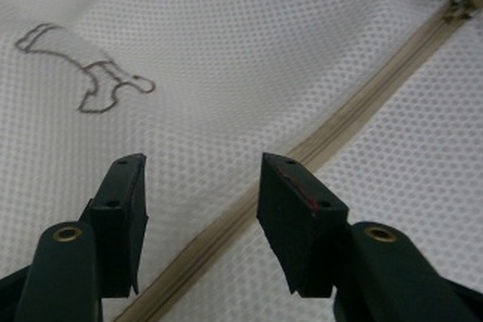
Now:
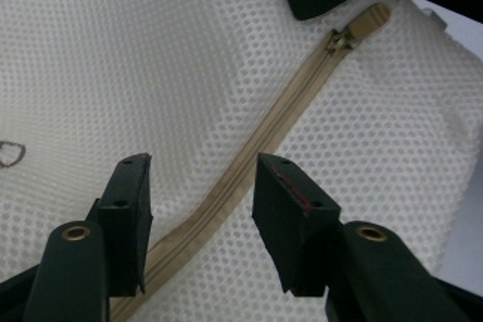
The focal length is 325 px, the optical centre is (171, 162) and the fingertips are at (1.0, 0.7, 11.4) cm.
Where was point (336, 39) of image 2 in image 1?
[454, 9]
